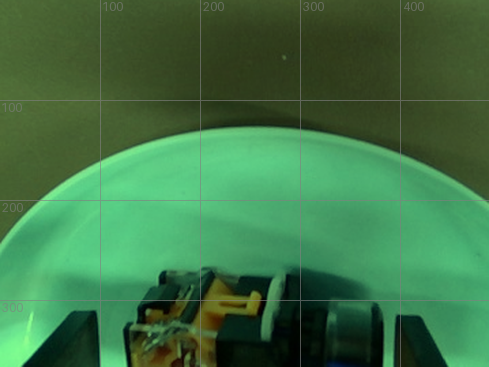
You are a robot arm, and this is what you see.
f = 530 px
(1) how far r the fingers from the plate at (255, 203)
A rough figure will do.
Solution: Approximately 4 cm
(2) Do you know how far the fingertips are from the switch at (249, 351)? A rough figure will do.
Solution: Approximately 3 cm
